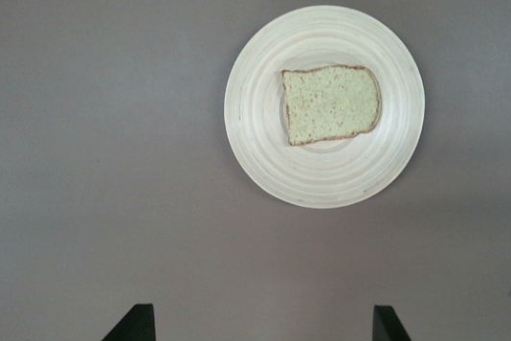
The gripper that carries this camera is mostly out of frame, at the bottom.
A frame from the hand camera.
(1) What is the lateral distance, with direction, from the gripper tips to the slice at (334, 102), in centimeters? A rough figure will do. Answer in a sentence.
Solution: Lining my fingers up with the slice at (334, 102) takes a sideways move of 8 cm to the right.
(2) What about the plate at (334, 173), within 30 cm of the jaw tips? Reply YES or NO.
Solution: NO.
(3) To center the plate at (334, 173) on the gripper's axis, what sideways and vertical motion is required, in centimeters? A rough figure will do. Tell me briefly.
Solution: Go 8 cm to the right and 5 cm up.
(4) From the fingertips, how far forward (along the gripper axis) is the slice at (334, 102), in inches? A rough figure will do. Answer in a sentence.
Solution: Projected onto the approach axis, the distance from the fingertips to the slice at (334, 102) comes to 16 in.
